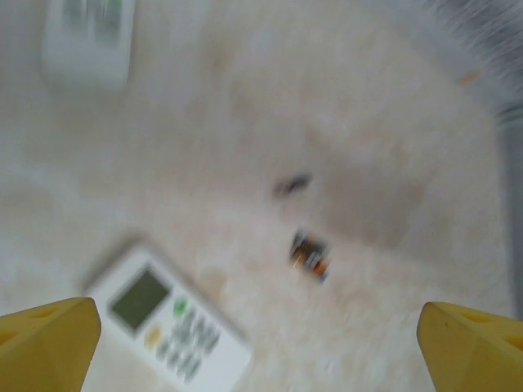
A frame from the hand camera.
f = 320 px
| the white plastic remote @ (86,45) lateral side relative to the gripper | Left. |
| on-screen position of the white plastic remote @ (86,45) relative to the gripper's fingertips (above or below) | Above. |
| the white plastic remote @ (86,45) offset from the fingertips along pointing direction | 7 in. |
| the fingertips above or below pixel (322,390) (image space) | Above. |
